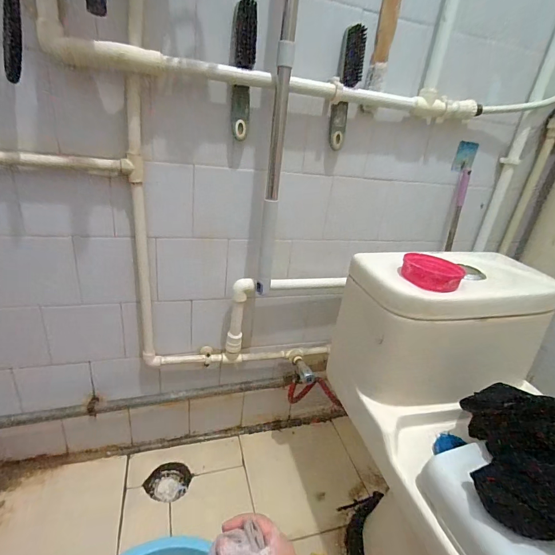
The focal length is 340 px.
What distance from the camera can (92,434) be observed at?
2.797ft

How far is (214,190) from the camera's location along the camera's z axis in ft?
2.26

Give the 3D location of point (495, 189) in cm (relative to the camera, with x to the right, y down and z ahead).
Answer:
(57.2, -23.2, 88.7)

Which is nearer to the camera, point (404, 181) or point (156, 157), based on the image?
point (156, 157)

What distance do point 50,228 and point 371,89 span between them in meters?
0.67

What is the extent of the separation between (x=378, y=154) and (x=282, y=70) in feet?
0.98

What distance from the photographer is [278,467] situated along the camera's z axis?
0.93 m

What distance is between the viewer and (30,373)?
744 mm

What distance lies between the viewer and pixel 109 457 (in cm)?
87.8

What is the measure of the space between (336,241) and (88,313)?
585mm

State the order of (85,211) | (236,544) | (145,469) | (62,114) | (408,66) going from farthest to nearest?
1. (145,469)
2. (408,66)
3. (85,211)
4. (62,114)
5. (236,544)

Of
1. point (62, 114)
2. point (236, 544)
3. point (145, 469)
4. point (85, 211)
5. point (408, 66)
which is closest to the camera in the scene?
point (236, 544)

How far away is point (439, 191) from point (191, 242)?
60.2cm

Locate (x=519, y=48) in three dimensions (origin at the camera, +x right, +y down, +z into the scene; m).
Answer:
(0.549, -0.519, 0.766)

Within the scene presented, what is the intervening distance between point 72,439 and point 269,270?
65.9 cm

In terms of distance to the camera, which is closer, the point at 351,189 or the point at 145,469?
the point at 351,189

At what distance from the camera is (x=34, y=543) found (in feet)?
2.32

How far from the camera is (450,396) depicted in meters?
0.59

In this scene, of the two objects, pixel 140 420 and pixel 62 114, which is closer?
pixel 62 114

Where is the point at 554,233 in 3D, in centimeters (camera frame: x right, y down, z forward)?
(70.5, -11.2, 86.1)

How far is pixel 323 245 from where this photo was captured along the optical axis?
0.83 meters

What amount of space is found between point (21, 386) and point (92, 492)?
0.30 metres

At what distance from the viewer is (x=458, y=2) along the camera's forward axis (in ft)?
2.06
